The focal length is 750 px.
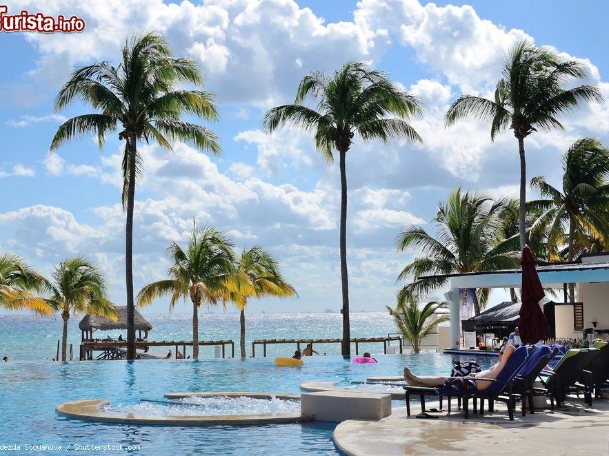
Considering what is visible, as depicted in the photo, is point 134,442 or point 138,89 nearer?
point 134,442

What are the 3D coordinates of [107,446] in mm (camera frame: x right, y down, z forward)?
(-2514, 2783, 9526)

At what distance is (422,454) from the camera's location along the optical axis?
7864 mm

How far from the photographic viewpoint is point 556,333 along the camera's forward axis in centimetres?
3096

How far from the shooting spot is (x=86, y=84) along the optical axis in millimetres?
26480

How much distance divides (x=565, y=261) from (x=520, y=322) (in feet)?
86.2

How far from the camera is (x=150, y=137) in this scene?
2832 centimetres

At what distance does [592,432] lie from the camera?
906cm

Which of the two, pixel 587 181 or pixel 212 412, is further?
pixel 587 181

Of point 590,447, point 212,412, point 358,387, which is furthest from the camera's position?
point 358,387

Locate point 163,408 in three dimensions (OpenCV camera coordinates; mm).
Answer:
(-2568, 3291, 13659)

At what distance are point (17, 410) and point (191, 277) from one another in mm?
17644

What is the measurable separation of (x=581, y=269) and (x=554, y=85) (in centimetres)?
887

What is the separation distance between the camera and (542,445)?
27.1 ft

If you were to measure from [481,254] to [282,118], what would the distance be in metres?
11.1

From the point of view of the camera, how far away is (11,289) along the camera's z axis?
3211 cm

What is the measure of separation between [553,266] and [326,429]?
1640cm

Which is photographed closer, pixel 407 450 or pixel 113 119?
pixel 407 450

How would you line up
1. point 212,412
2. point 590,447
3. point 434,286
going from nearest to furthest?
point 590,447 → point 212,412 → point 434,286

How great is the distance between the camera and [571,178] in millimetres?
34112

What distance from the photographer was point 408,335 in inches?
1565

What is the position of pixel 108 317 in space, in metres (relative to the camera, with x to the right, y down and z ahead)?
(-9.80, 4.47, 37.39)

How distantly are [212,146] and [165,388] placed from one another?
13140 mm
